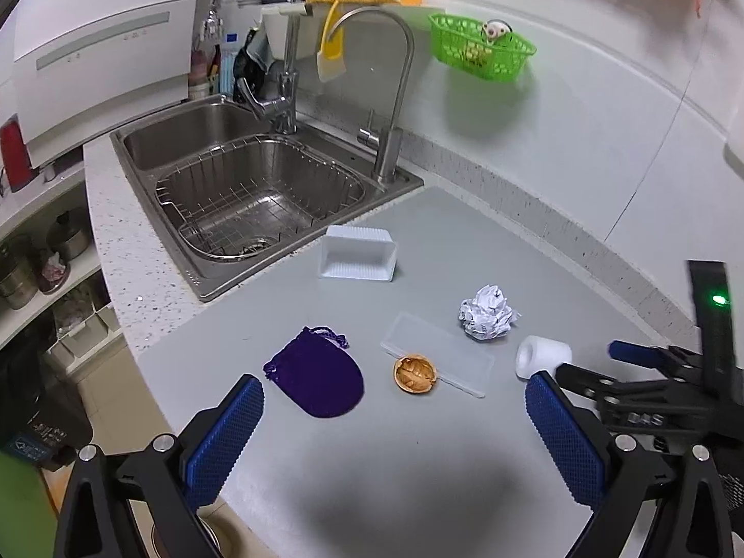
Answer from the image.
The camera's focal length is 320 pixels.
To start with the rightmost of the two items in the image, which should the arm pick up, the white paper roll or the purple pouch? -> the white paper roll
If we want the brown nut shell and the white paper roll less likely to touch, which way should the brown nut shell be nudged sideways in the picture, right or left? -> left
